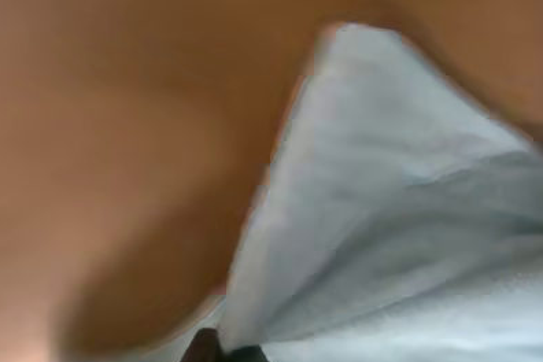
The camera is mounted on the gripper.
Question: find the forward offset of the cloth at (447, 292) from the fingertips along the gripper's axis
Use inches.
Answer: It's 2.1 in.

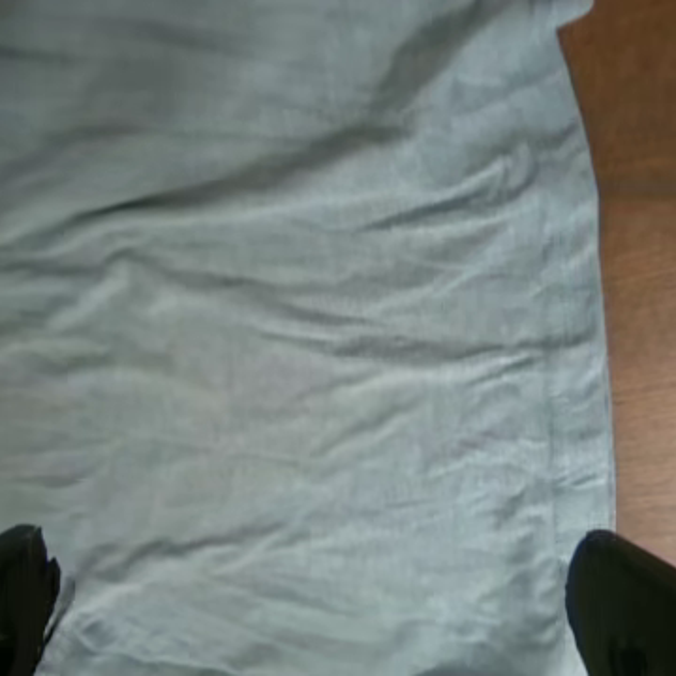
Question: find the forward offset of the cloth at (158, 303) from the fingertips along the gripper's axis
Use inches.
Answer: It's 8.1 in.

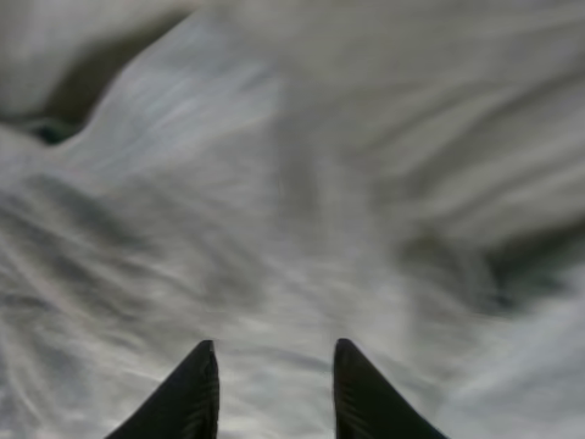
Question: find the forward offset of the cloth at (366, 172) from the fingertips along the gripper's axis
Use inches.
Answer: It's 1.5 in.

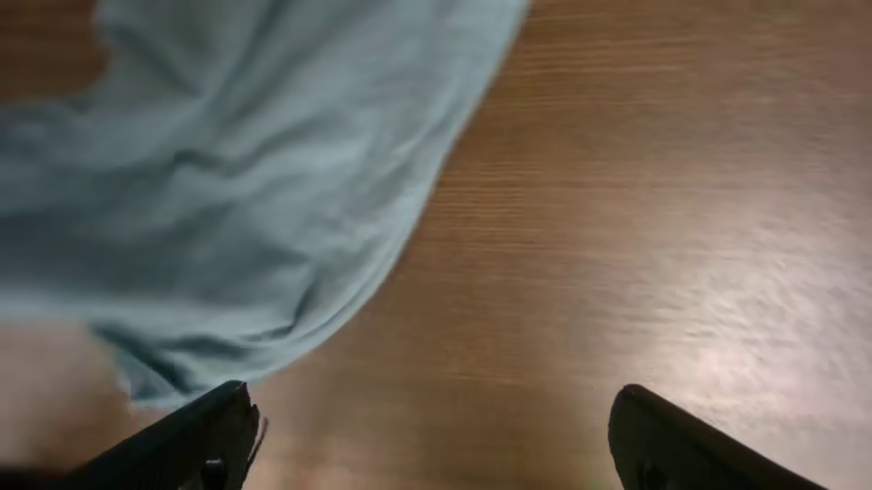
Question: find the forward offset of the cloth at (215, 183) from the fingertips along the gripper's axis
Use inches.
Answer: It's 5.6 in.

